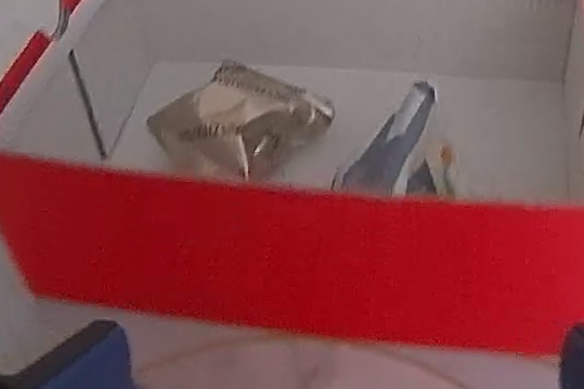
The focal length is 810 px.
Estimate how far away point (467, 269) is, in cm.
31.6
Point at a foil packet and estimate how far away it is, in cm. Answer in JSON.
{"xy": [244, 124], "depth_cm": 41.8}
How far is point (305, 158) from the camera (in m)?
0.461
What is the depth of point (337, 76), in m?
0.514
